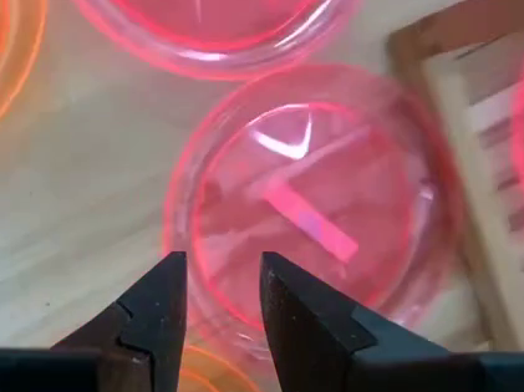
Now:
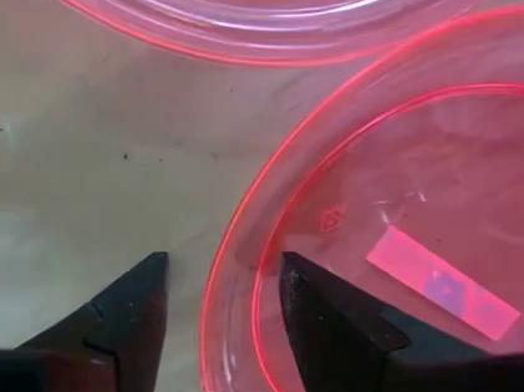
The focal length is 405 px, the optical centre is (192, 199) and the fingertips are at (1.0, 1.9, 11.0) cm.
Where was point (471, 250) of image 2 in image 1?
[326, 199]
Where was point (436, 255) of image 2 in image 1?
[304, 200]
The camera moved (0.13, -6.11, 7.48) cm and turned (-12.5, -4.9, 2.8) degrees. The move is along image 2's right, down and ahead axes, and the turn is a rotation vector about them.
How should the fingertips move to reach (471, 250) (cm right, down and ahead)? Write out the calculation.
Match in image 1: (326, 199)
Lens distortion: small
With the camera's turn undone = (326, 199) rotated by (12.5, 4.9, -2.8) degrees = (368, 100)
Disparity in y = 100 - 250 = -150 px
Pixels from centre = 100 - 199 = -99 px
Depth = (focal length * move down - pixels from centre * move ahead) / disparity = (405 * (-6.11) - (-99) * 7.48) / (-150) = (-2474.55 - (-740.52)) / (-150) = -1734.03 / (-150) = 11.6 cm
Right of the camera = (x - centre x) * depth / focal length = (471 - 192) * 11.6 / 405 = 8.0 cm
Down from the camera = (y - centre y) * depth / focal length = (250 - 199) * 11.6 / 405 = 1.5 cm
From the fingertips = (right, down, depth) - fingertips = (8.0, 1.5, 11.6) - (1.0, 1.9, 11.0) = (7.0, -0.4, 0.6) cm
Between the fingers? no
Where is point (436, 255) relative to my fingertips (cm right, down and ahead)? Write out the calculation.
Match in image 1: (304, 200)
Lens distortion: small
With the camera's turn undone = (304, 200) rotated by (12.5, 4.9, -2.8) degrees = (344, 102)
Disparity in y = 102 - 255 = -153 px
Pixels from centre = 102 - 199 = -97 px
Depth = (focal length * move down - pixels from centre * move ahead) / disparity = (405 * (-6.11) - (-97) * 7.48) / (-153) = (-2474.55 - (-725.56)) / (-153) = -1748.99 / (-153) = 11.4 cm
Right of the camera = (x - centre x) * depth / focal length = (436 - 192) * 11.4 / 405 = 6.9 cm
Down from the camera = (y - centre y) * depth / focal length = (255 - 199) * 11.4 / 405 = 1.6 cm
From the fingertips = (right, down, depth) - fingertips = (6.9, 1.6, 11.4) - (1.0, 1.9, 11.0) = (5.9, -0.3, 0.4) cm
Between the fingers? no
